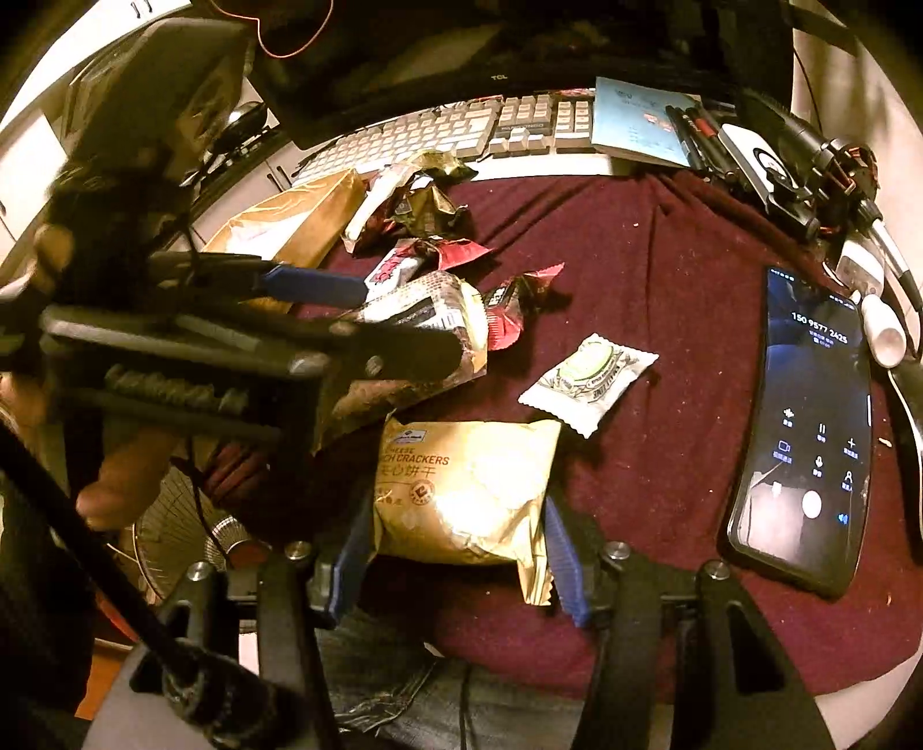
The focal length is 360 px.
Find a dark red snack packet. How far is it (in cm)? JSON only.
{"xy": [520, 295], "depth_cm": 16.2}
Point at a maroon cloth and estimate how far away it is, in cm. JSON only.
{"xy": [664, 259], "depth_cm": 16.6}
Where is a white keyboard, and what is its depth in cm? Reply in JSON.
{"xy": [546, 123], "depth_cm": 26.6}
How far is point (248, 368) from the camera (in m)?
0.069
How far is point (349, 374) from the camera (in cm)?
9.2
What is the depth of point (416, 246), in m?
0.208
